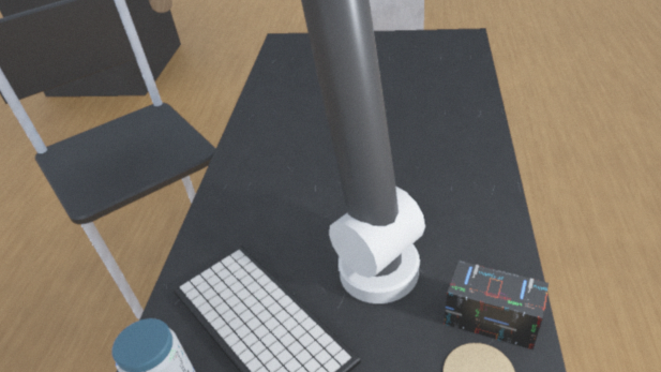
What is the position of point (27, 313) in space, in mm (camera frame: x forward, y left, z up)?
(1787, 1005, -425)

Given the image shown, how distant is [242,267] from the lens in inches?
33.81

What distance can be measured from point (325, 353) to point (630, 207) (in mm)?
1614

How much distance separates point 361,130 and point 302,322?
30.4cm

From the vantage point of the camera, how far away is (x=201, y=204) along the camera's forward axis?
3.313 ft

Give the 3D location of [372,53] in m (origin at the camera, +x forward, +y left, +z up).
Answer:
(0.601, -0.048, 0.151)

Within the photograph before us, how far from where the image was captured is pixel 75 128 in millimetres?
2645

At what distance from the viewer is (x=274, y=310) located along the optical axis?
2.569 feet

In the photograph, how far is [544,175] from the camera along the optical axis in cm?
205.5

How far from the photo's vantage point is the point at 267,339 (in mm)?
746

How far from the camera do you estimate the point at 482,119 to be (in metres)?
1.13

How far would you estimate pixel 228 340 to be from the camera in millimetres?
751

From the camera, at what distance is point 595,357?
144.5 centimetres

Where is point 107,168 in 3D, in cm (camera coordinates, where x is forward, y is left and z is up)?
(157.6, 64.9, 4.8)
